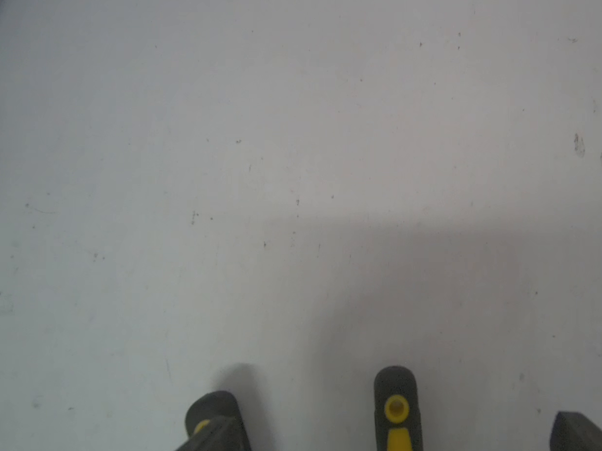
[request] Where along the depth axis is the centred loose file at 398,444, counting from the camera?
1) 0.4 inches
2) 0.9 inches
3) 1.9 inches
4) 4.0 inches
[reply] 4
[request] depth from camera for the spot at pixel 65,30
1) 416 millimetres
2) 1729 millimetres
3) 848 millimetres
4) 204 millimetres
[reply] 4
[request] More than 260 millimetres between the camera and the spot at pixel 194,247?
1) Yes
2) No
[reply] 2
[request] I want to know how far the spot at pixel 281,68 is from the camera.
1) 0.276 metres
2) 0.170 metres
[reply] 2
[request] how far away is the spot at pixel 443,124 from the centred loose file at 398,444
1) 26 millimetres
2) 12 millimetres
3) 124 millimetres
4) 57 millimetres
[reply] 3
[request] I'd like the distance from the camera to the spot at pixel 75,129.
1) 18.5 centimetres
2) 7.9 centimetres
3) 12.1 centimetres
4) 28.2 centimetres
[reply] 1
